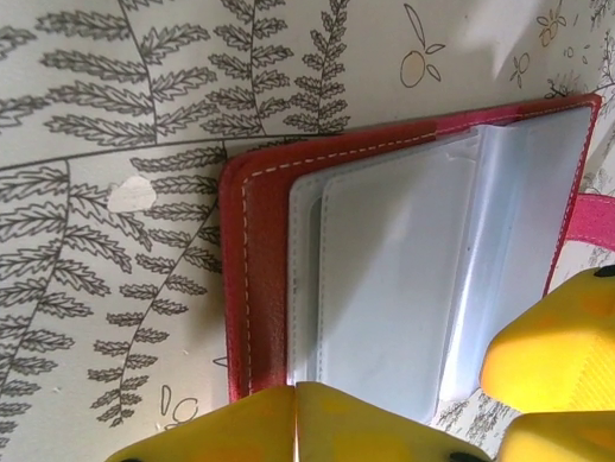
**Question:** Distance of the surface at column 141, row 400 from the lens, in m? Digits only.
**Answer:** 0.084

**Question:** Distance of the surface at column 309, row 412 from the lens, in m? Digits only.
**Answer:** 0.075

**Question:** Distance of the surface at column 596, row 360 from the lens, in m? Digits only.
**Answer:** 0.102

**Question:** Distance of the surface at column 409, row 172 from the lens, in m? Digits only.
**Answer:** 0.104

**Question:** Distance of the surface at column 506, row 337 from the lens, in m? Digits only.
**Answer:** 0.107

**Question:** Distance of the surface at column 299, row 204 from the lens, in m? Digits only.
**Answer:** 0.084

